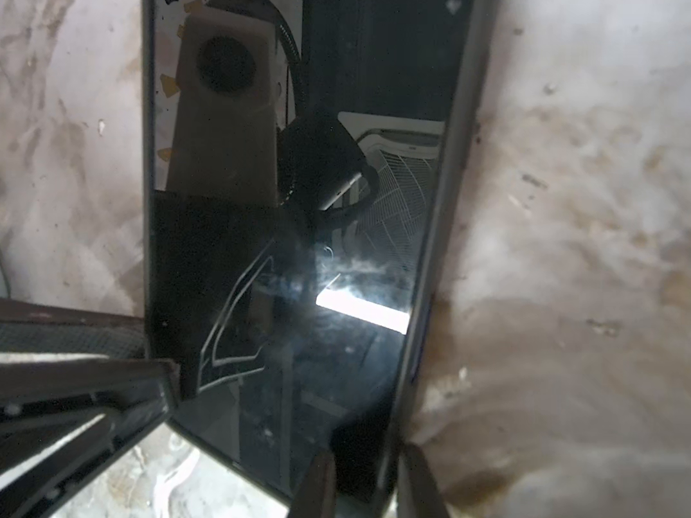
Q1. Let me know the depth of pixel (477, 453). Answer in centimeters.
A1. approx. 9.2cm

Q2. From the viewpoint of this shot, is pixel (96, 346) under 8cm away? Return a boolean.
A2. false

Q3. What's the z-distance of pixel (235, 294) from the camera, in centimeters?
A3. approx. 10.6cm

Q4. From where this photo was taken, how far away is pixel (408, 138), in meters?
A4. approx. 0.079m

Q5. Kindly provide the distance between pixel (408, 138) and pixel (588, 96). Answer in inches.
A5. approx. 1.2in

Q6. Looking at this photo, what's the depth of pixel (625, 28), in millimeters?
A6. approx. 61mm

